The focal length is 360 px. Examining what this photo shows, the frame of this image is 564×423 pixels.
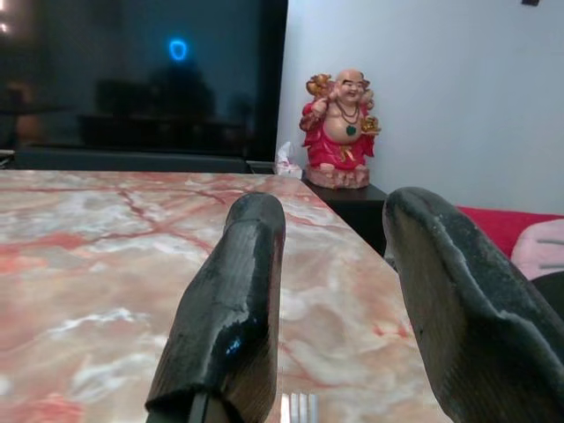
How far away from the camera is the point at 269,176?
33.81 inches

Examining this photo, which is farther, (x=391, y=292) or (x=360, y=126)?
(x=360, y=126)

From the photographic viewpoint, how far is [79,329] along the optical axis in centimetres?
30.1

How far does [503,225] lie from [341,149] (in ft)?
2.27

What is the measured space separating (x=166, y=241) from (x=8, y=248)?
0.19m

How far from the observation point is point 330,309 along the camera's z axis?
358 millimetres

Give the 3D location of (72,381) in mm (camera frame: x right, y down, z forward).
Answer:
(-151, 125, 250)

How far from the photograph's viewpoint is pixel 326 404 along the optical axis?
0.25 metres

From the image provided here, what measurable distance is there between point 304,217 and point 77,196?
0.40 meters

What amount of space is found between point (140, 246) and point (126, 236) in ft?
0.13

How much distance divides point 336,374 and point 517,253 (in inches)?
26.00

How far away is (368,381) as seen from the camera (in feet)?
0.89

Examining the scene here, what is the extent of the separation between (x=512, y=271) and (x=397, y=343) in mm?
286

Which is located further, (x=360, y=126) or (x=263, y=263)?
(x=360, y=126)

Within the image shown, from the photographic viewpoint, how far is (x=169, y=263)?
1.375ft

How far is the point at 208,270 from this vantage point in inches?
2.66

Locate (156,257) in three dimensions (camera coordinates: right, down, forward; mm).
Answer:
(-154, 61, 428)

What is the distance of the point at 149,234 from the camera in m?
0.49

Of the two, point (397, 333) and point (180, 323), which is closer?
point (180, 323)

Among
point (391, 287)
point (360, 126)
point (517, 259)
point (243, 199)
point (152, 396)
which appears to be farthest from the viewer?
point (360, 126)

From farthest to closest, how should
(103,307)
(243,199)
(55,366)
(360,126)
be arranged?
(360,126)
(103,307)
(55,366)
(243,199)

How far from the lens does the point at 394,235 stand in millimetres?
96

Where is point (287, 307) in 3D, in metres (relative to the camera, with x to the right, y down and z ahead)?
(0.006, 0.101, 0.353)
